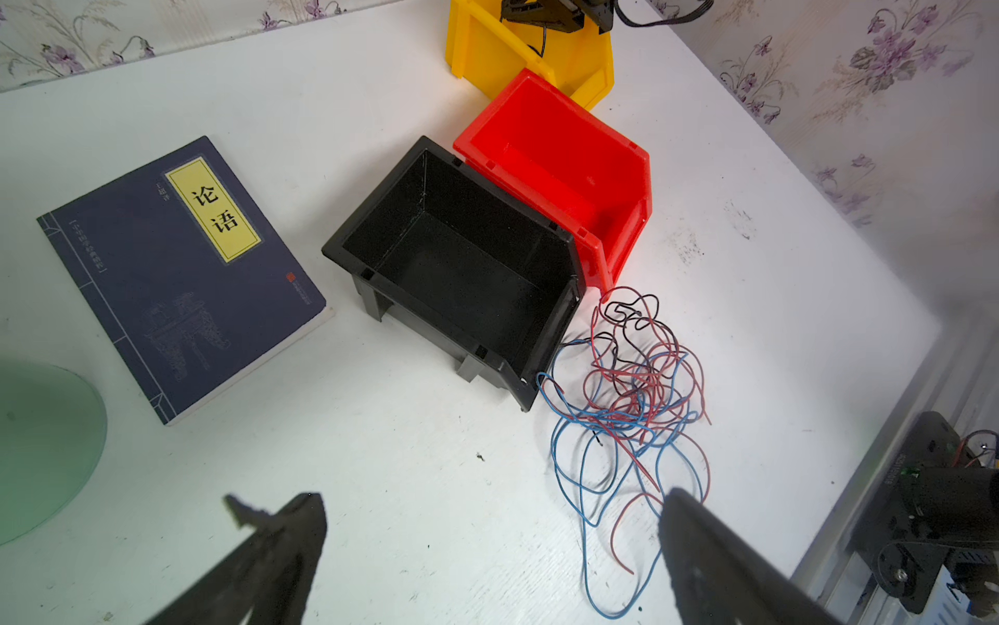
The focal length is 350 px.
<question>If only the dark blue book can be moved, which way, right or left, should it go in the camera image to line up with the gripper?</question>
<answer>right</answer>
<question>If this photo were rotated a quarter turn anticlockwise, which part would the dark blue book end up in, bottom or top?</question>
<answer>bottom</answer>
